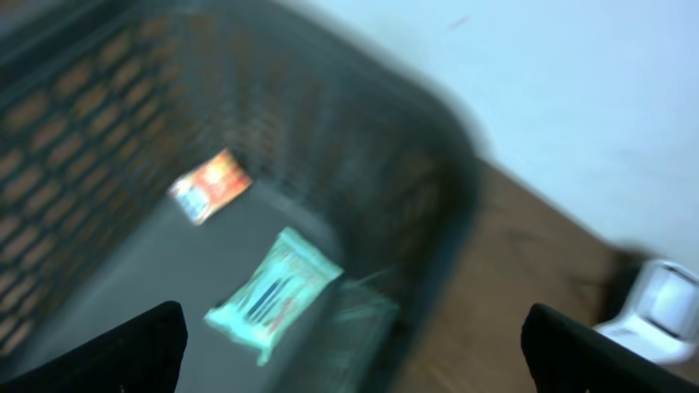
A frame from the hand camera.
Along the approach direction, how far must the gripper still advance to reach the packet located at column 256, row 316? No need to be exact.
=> 22cm
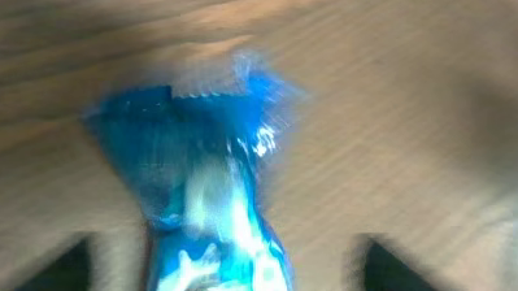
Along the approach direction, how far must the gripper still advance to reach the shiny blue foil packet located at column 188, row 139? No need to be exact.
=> 9cm
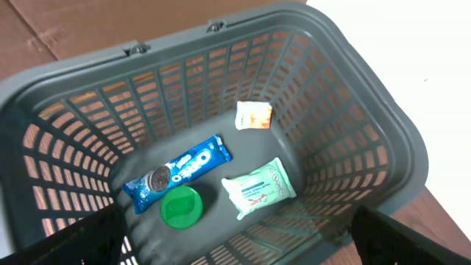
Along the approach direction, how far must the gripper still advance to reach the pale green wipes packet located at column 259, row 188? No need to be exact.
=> 30cm
